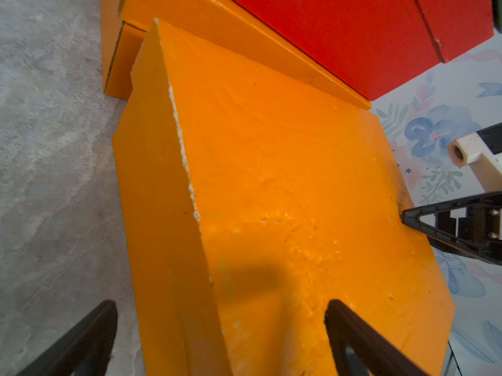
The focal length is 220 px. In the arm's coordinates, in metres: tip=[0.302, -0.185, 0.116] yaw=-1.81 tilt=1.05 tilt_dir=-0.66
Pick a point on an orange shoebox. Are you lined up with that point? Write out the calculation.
Orange shoebox: pixel (196, 7)
Spot straight below the gripper: (223, 308)
Error right in the image ≈ -0.029 m
Error up in the image ≈ 0.161 m
Image right, in the arm's axes = (cos(yaw), sin(yaw)) = (cos(-1.81), sin(-1.81)) = (-0.237, -0.972)
Image up, in the arm's axes = (-sin(yaw), cos(yaw)) = (0.972, -0.237)
Move = error right × image right + error up × image up = -0.029 × (-0.237, -0.972) + 0.161 × (0.972, -0.237) = (0.163, -0.010) m
New position = tip + move = (0.302, -0.185) + (0.163, -0.010) = (0.465, -0.195) m
Length of the move = √(0.163² + (-0.010)²) = 0.163 m
Lined up (within 0.02 m)? 0.163 ≥ 0.02, so no
